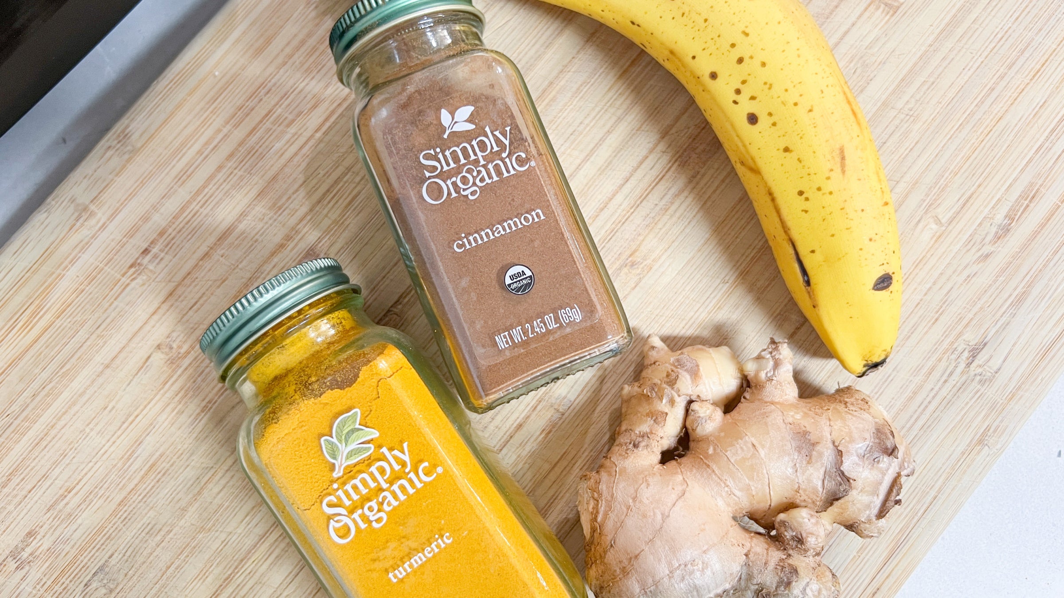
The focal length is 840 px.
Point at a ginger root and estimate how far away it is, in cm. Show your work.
Location: (735, 480)
Opposite edges: (582, 515), (901, 438)
Size in the image = √((901 - 582)² + (515 - 438)²) = 328 px
Real size ≈ 8.9 cm
Distance from the camera = focal length × real size / size in the image = 840 × 8.9 / 328 = 22.8 cm
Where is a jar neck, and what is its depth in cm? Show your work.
Location: (296, 345)
Opposite edges: (230, 387), (362, 300)
Size in the image = √((362 - 230)² + (387 - 300)²) = 158 px
Real size ≈ 4.1 cm
Distance from the camera = focal length × real size / size in the image = 840 × 4.1 / 158 = 21.8 cm
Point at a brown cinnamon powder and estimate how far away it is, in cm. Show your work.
Location: (487, 229)
Opposite edges: (424, 69), (551, 379)
Size in the image = √((551 - 424)² + (379 - 69)²) = 335 px
Real size ≈ 8.7 cm
Distance from the camera = focal length × real size / size in the image = 840 × 8.7 / 335 = 21.8 cm
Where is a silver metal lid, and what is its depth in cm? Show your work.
Location: (270, 307)
Opposite edges: (200, 349), (338, 264)
Size in the image = √((338 - 200)² + (349 - 264)²) = 162 px
Real size ≈ 4.1 cm
Distance from the camera = focal length × real size / size in the image = 840 × 4.1 / 162 = 21.3 cm
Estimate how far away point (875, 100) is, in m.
0.260
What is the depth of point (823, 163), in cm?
22.9
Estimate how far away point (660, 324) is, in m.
0.258
